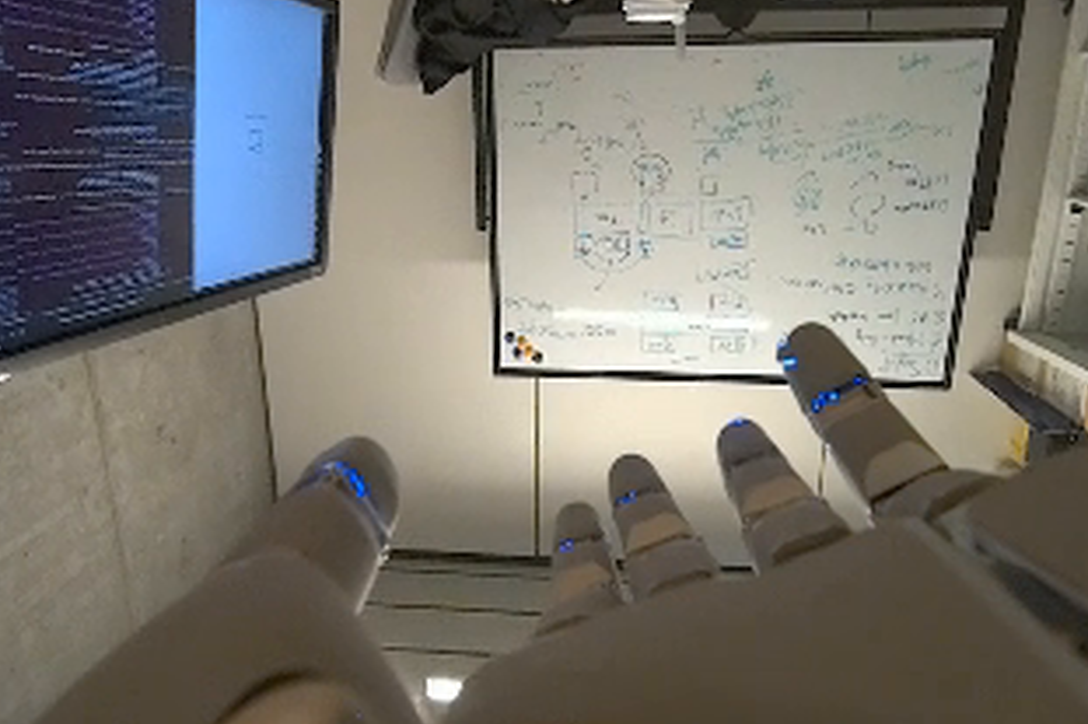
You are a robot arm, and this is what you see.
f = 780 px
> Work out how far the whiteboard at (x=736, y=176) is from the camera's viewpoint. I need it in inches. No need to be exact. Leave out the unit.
75
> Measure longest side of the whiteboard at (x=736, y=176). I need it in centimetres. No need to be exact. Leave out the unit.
116
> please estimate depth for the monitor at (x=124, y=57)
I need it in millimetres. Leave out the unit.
762
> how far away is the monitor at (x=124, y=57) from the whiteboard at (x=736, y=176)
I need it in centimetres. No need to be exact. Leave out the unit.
147
